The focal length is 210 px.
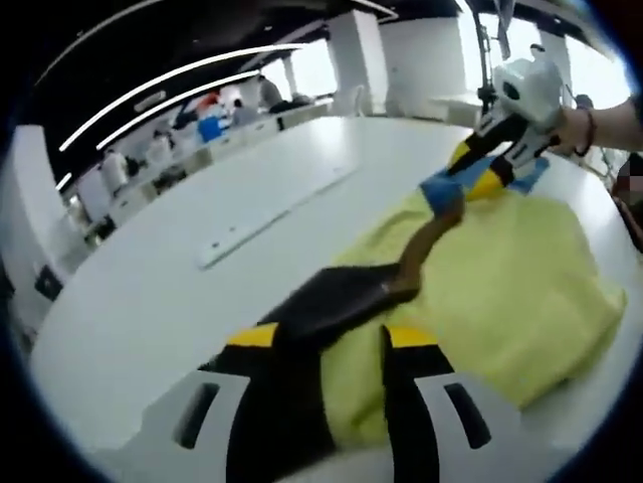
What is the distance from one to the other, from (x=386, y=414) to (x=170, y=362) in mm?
178

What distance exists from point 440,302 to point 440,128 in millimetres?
589

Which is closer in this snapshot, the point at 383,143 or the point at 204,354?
the point at 204,354

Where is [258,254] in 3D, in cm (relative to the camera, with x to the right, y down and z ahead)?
(-7.5, 1.9, 21.8)

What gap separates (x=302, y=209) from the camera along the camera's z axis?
27.1 centimetres

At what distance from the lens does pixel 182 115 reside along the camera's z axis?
3858mm

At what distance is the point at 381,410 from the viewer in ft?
0.258

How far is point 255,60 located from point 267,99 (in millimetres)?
2584

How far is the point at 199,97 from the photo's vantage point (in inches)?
166.93

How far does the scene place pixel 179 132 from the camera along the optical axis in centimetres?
147.9

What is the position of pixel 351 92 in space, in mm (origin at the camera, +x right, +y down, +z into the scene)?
(245, -1633, 2018)

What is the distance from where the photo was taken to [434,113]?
11.804ft

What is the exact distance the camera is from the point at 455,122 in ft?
4.882

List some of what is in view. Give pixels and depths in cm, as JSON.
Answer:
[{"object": "white tabletop", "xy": [201, 221], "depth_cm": 31.4}, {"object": "garment", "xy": [502, 282], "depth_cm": 12.4}]

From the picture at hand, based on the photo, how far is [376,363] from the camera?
0.102 m

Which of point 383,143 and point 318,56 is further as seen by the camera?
point 318,56

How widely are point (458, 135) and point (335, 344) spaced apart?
1.893 ft

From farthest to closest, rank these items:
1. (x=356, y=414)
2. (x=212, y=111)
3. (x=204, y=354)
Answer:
1. (x=212, y=111)
2. (x=204, y=354)
3. (x=356, y=414)
